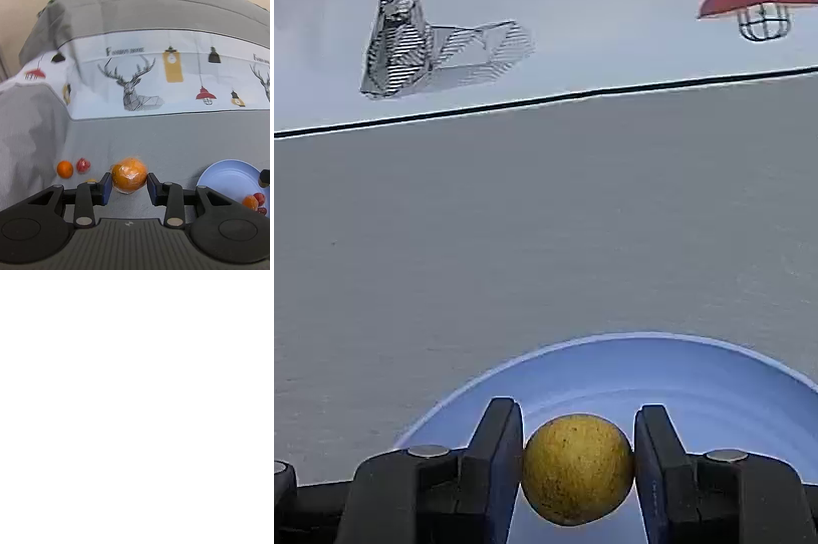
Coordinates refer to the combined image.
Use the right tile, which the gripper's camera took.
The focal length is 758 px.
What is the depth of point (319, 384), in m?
0.338
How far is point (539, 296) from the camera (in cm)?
34.7
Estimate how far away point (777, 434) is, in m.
0.261
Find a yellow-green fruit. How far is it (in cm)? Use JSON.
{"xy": [578, 470], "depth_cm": 12.1}
